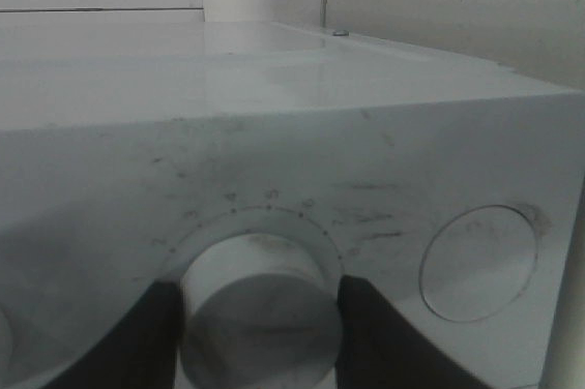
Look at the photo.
Do you know how wide the round button at pixel (x=479, y=263) is in centimetres?
3.5
